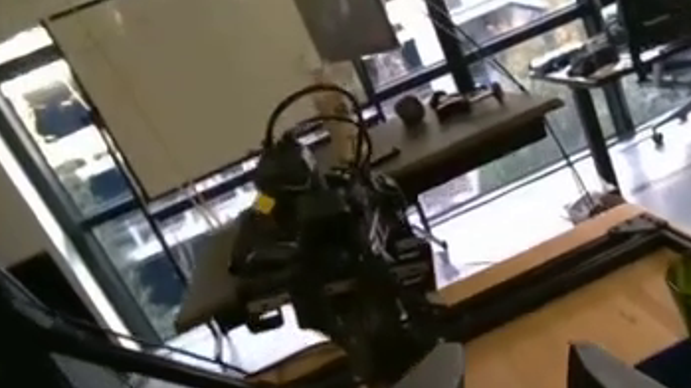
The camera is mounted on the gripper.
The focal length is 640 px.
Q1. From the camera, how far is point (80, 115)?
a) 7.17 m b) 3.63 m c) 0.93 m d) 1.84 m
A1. b) 3.63 m

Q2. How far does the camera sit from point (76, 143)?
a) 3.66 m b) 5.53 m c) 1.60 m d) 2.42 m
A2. a) 3.66 m

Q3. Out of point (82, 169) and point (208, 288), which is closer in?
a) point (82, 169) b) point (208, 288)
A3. b) point (208, 288)

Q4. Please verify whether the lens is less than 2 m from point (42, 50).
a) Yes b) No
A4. b) No

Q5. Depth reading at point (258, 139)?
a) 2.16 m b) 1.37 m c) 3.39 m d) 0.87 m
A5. c) 3.39 m

